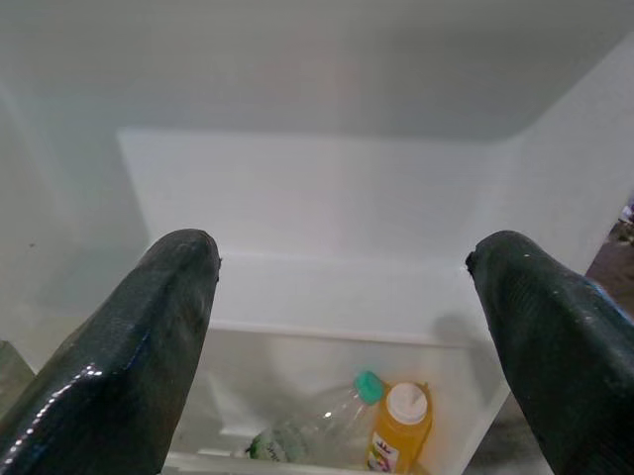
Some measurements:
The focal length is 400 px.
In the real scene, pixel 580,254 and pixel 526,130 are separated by 72 mm, point to point.
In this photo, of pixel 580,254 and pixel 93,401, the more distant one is pixel 580,254.
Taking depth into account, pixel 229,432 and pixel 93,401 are 506 mm apart.
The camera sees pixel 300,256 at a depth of 299 mm.
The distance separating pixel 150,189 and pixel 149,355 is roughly 244 mm.
